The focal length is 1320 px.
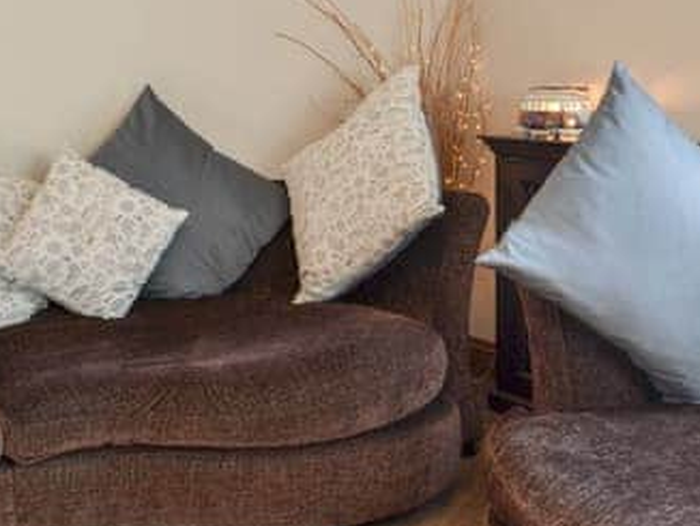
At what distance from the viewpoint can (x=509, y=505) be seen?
84.7 inches

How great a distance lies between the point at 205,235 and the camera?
3557 millimetres

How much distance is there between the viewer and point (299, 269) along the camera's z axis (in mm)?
3492

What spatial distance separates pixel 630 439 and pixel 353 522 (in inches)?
32.3

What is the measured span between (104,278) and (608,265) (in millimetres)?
1409

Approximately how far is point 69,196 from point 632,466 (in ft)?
5.91

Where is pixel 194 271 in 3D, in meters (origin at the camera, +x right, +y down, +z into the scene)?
(-0.41, 0.02, 3.53)

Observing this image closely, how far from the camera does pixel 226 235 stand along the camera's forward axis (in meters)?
3.58

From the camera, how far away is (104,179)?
11.3ft

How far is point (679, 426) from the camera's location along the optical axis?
7.57ft

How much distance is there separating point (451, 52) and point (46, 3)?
1.32 m

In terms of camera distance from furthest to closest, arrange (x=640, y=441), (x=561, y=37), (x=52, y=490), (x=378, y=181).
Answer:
(x=561, y=37) > (x=378, y=181) > (x=52, y=490) > (x=640, y=441)

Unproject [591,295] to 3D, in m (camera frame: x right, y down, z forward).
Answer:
(0.44, 0.06, 2.41)

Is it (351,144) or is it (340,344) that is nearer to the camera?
(340,344)

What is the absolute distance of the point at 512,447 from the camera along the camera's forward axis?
2.25 metres

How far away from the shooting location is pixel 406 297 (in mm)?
3271

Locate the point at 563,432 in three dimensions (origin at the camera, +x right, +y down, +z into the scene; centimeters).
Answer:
(37, 29, 228)

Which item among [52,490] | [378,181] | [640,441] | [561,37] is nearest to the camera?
[640,441]

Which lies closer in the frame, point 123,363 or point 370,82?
point 123,363

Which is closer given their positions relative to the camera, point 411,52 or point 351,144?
point 351,144

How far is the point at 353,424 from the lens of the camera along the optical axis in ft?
9.23

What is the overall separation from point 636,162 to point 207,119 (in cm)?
182

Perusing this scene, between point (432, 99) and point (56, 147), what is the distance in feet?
3.93
